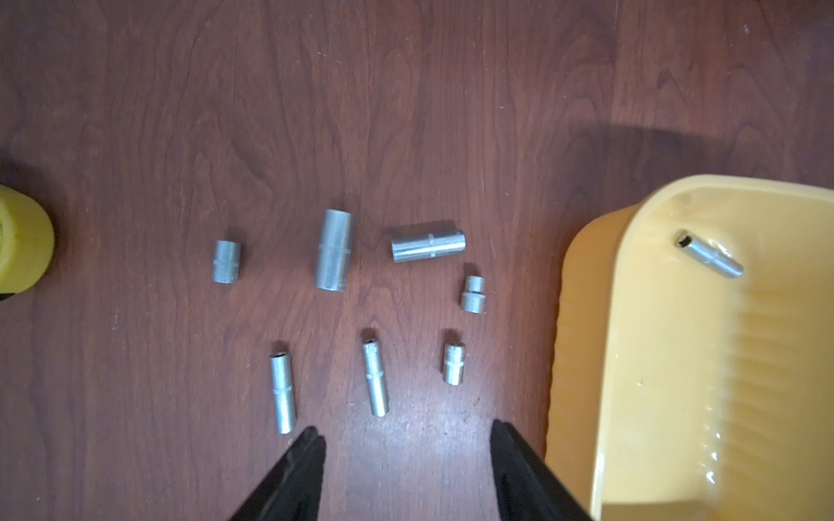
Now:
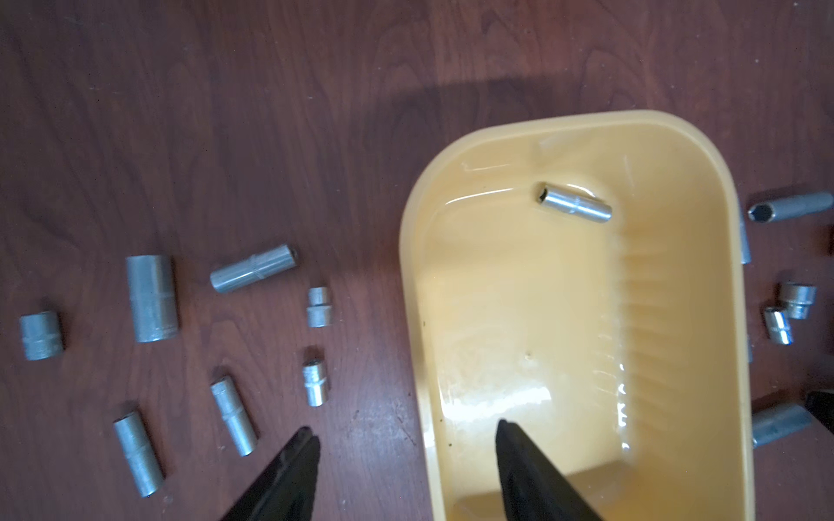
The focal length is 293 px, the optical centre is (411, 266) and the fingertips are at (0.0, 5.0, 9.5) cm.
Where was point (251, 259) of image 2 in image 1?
[430, 238]
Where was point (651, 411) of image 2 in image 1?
[745, 459]
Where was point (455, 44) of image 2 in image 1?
[632, 91]
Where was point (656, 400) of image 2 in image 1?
[755, 449]
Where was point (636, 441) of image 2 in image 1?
[720, 485]
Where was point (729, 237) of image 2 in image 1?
out of view
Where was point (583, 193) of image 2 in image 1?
[718, 248]
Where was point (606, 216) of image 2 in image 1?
[737, 273]
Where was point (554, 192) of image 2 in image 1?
[697, 241]
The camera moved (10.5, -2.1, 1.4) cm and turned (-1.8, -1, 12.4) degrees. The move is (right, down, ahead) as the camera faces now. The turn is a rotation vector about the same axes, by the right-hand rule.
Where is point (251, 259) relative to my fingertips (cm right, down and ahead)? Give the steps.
In image 1: (430, 238)
Lens distortion: small
With the camera's turn undone = (430, 238) rotated by (1.8, 1, -12.4) degrees = (428, 225)
Disparity in x = 428 - 251 = 177 px
Pixels from centre = 428 - 411 = 17 px
Depth = (focal length * move right - pixels from centre * move ahead) / disparity = (293 * 10.5 - 17 * 1.4) / 177 = (3076.5 - 23.8) / 177 = 3052.7 / 177 = 17.2 cm
Right of the camera = (x - centre x) * depth / focal length = (251 - 411) * 17.2 / 293 = -9.4 cm
Down from the camera = (y - centre y) * depth / focal length = (259 - 266) * 17.2 / 293 = -0.4 cm
Offset = (right, down, depth) - fingertips = (-9.4, -0.4, 17.2) - (0.0, 5.0, 9.5) = (-9.4, -5.4, 7.7) cm
Between the fingers? no
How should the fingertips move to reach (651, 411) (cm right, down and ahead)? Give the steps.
In image 1: (745, 459)
Lens distortion: small
With the camera's turn undone = (745, 459) rotated by (1.8, 1, -12.4) degrees = (785, 374)
Disparity in x = 785 - 651 = 134 px
Pixels from centre = 785 - 411 = 374 px
Depth = (focal length * move right - pixels from centre * move ahead) / disparity = (293 * 10.5 - 374 * 1.4) / 134 = (3076.5 - 523.6) / 134 = 2552.9 / 134 = 19.1 cm
Right of the camera ≈ 15.8 cm
Down from the camera ≈ 8.9 cm
Offset = (right, down, depth) - fingertips = (15.8, 8.9, 19.1) - (0.0, 5.0, 9.5) = (15.8, 3.9, 9.6) cm
Between the fingers? no
